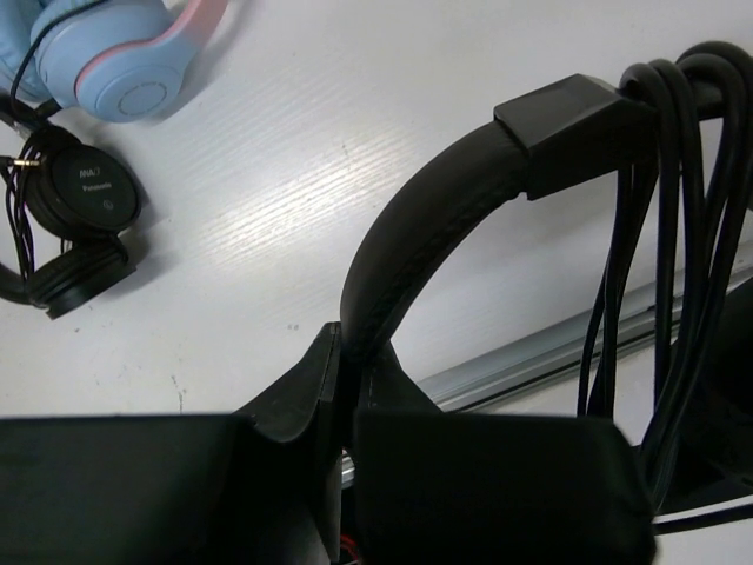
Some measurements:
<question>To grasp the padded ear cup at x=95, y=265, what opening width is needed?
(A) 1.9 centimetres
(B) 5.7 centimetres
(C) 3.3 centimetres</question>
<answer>C</answer>
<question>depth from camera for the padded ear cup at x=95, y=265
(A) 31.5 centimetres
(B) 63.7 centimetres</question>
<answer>A</answer>
